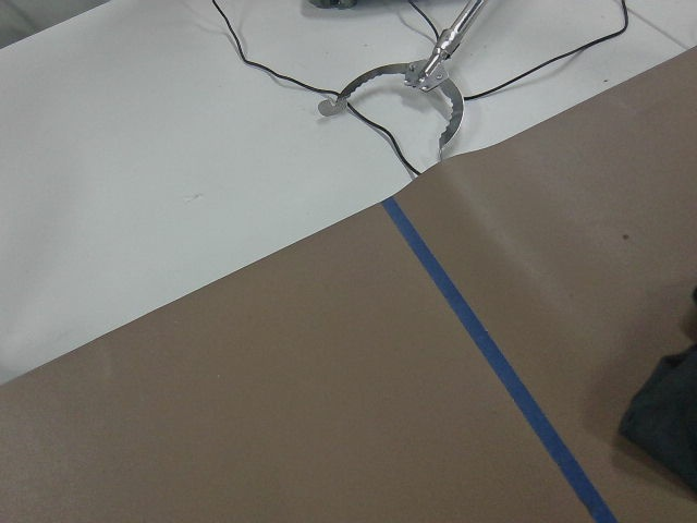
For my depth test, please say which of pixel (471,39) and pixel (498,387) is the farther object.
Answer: pixel (471,39)
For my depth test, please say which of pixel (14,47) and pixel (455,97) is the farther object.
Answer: pixel (14,47)
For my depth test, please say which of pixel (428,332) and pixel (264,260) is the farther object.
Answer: pixel (264,260)
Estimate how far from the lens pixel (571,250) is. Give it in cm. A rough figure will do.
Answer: 34
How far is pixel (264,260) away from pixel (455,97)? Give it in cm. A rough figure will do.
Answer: 30
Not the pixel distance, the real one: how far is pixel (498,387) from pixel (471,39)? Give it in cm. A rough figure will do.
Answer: 48
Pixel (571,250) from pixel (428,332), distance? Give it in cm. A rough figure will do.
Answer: 11
